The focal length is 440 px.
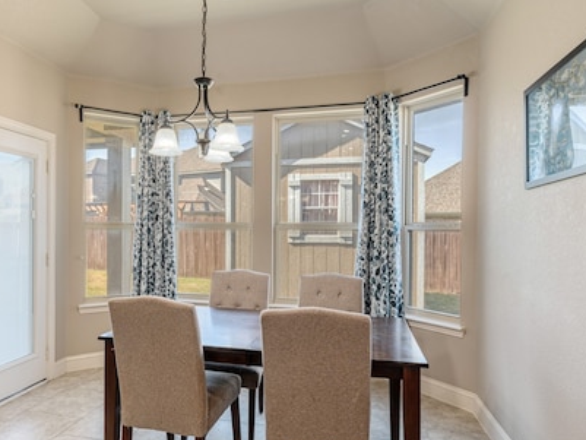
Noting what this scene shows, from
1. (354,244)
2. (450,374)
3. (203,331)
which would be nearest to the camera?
(203,331)

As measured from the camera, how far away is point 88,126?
3.94m

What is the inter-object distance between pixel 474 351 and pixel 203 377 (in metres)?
2.20

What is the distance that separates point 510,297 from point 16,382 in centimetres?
352

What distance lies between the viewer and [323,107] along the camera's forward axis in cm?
399

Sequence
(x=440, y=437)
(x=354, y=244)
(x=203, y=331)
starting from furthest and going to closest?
1. (x=354, y=244)
2. (x=440, y=437)
3. (x=203, y=331)

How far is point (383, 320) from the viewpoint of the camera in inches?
109

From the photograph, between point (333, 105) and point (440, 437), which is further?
point (333, 105)

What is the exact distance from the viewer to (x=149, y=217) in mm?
4029

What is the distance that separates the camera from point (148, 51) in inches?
153

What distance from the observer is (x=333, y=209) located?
412 cm

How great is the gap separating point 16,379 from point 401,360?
2958 millimetres

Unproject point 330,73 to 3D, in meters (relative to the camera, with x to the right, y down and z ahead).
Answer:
(0.31, -1.30, 3.98)

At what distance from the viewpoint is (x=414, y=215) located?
12.6 ft

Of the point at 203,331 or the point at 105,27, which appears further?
the point at 105,27

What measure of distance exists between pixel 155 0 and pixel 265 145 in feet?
4.92

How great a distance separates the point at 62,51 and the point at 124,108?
2.42ft

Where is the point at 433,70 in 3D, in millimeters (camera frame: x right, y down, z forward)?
(1059, -1147, 3551)

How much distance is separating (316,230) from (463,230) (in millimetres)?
1268

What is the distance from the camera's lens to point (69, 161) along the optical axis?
3765mm

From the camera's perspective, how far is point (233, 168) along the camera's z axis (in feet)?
14.0

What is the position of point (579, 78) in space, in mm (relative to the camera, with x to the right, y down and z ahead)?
(1123, -561, 1895)
